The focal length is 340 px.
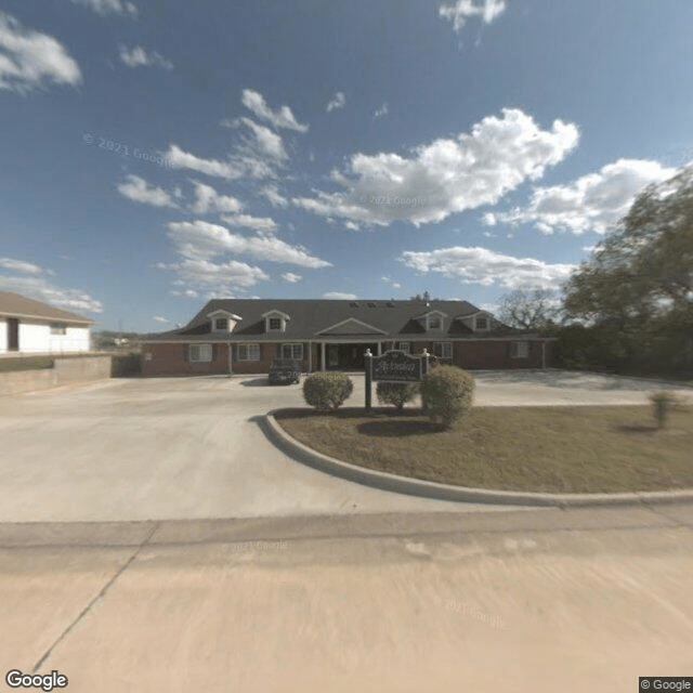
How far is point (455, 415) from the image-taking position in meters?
7.63

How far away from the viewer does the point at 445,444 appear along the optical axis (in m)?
6.75

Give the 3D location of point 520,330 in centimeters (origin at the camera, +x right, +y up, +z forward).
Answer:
(1459, 132, 2828)

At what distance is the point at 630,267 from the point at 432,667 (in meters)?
30.7

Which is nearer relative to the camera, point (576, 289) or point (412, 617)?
point (412, 617)

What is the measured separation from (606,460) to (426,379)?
11.8ft

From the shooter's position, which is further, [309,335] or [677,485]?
[309,335]

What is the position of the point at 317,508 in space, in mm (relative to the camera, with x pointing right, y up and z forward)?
(-404, -2278, 4742)

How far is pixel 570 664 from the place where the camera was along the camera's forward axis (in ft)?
7.88

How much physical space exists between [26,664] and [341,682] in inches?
88.9

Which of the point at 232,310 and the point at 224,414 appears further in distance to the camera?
the point at 232,310

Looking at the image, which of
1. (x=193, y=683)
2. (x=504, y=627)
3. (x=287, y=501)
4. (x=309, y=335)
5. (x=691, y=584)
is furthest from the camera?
(x=309, y=335)

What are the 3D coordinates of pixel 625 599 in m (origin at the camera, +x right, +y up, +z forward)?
(2.49, -2.26, 3.01)

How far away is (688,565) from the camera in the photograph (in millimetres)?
3451

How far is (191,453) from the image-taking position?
22.9ft

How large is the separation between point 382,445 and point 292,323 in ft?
73.2

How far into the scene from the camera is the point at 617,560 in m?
3.55

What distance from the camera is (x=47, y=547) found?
385 centimetres

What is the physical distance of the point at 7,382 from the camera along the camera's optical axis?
1562cm

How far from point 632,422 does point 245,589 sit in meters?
10.1

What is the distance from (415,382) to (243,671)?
6.92 metres

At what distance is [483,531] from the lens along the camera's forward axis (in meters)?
4.14

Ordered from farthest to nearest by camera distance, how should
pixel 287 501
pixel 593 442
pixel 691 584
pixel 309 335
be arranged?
1. pixel 309 335
2. pixel 593 442
3. pixel 287 501
4. pixel 691 584
